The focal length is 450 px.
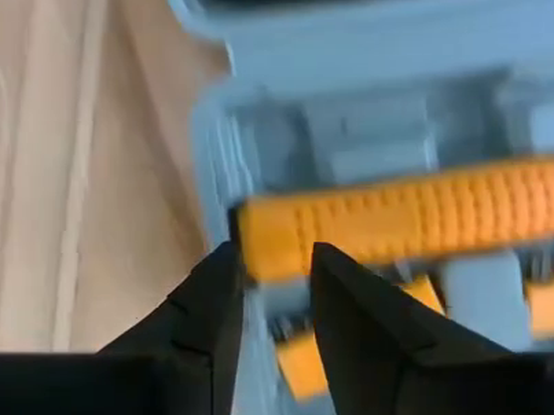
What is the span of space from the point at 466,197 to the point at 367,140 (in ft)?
0.100

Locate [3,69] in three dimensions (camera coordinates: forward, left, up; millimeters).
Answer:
(134, 87, 44)

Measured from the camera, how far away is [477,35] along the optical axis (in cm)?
12.4

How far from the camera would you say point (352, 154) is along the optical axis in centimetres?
12.8

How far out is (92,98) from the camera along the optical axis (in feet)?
0.447

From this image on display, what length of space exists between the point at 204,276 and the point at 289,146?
0.190 feet

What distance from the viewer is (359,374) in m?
0.078

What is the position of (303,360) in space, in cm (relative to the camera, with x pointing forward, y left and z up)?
(13.0, -0.7, -4.4)

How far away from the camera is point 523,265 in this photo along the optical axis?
0.131m

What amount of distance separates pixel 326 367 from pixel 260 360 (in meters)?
0.044

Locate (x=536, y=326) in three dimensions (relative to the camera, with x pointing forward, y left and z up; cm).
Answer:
(12.9, -7.2, -3.3)

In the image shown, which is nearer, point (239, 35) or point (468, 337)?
point (468, 337)

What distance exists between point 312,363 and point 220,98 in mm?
80

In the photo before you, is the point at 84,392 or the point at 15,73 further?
the point at 15,73

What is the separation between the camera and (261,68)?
0.401 feet

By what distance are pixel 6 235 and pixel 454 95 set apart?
0.473 ft

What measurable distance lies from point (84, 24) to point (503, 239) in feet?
0.454

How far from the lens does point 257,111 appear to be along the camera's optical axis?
128mm

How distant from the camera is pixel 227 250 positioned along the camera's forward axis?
10.0 cm

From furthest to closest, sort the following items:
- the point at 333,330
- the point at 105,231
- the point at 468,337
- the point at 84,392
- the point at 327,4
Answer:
the point at 105,231 > the point at 327,4 > the point at 333,330 > the point at 468,337 > the point at 84,392

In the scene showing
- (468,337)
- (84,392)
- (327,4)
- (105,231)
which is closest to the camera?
(84,392)

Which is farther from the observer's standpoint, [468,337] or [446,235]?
[446,235]

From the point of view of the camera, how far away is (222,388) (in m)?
0.073
